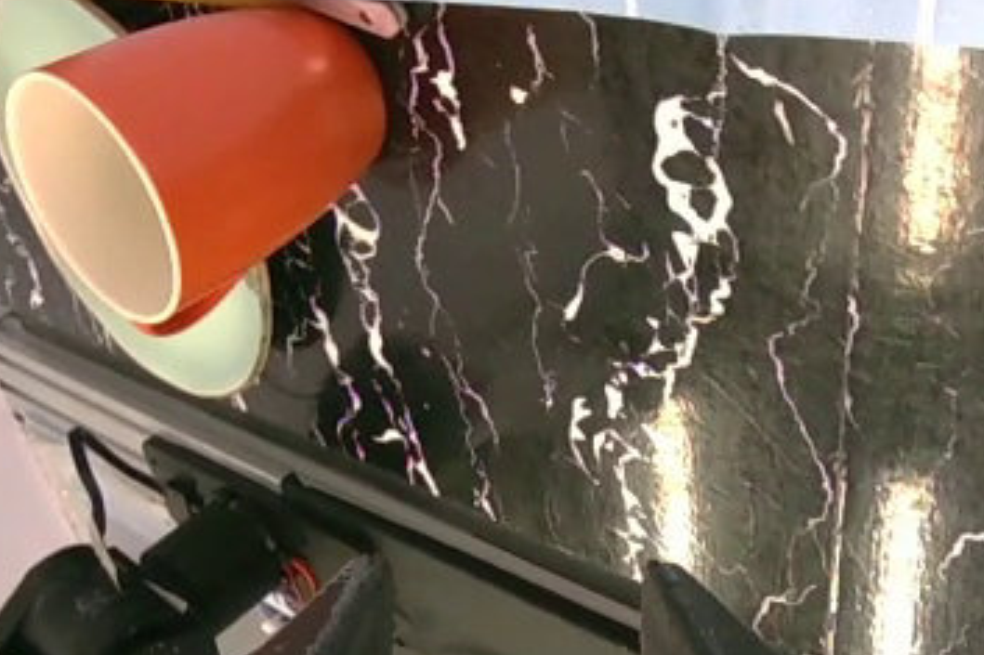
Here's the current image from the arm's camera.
How far away is the plate at (34, 26) from the hand's fingertips? [centimetres]
Measured at the fingertips, my distance to the plate at (34, 26) is 42.6 centimetres.
